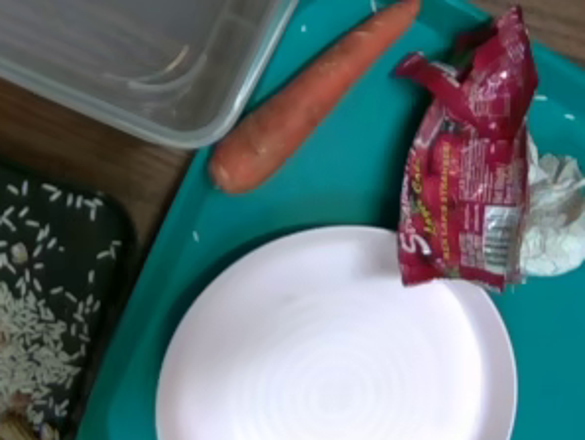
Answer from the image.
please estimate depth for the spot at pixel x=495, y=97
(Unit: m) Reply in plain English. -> I'd estimate 0.304 meters.
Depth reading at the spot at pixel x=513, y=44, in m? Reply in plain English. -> It's 0.302 meters away.
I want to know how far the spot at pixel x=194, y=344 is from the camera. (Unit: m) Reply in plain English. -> 0.316 meters from the camera.
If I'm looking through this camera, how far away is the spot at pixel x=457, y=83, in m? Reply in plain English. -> The depth is 0.307 meters.
